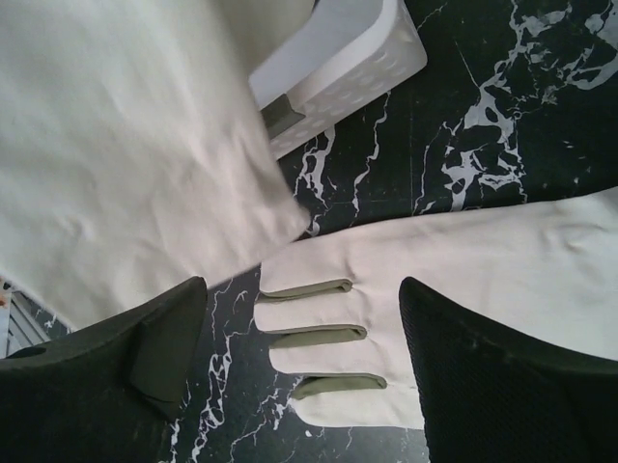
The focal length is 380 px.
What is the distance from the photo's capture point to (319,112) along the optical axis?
0.21 metres

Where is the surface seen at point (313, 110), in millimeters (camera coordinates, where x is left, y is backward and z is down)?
(-2, -206, -68)

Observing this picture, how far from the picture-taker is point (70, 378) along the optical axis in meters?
0.06

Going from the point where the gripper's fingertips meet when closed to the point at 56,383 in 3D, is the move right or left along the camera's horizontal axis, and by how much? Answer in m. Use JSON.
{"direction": "left", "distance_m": 0.038}

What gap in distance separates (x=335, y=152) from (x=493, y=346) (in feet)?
0.68

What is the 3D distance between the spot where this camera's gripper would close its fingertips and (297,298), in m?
0.13

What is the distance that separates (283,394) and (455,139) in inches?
9.30

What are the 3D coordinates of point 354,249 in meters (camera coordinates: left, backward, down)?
(-0.030, -0.256, 0.009)

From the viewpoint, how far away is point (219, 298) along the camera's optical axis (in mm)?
346

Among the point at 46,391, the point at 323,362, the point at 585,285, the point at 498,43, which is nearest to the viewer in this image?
the point at 46,391

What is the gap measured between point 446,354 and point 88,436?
83 mm

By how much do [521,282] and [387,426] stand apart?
0.459 feet

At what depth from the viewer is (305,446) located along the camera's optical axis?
305 millimetres

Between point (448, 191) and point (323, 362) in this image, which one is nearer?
point (448, 191)

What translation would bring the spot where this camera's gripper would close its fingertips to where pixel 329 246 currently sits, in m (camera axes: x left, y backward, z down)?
(-0.017, -0.117, -0.012)

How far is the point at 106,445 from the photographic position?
0.08 m

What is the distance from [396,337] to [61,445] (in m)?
0.21

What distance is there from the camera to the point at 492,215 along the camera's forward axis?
0.679 ft

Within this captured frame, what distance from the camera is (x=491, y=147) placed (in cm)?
21.3

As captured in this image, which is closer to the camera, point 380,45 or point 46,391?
point 46,391

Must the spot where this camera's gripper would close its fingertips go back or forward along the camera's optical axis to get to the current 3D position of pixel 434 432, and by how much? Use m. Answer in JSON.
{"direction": "back", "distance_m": 0.040}

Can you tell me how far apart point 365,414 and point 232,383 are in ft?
0.45

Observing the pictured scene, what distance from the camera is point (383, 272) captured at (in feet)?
0.81

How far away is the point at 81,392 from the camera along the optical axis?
0.07m

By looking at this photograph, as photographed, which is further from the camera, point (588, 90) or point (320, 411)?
point (320, 411)

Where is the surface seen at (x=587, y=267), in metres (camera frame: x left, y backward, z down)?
(-0.135, -0.181, 0.016)

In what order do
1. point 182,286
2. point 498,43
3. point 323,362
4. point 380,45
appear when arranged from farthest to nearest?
1. point 323,362
2. point 498,43
3. point 380,45
4. point 182,286
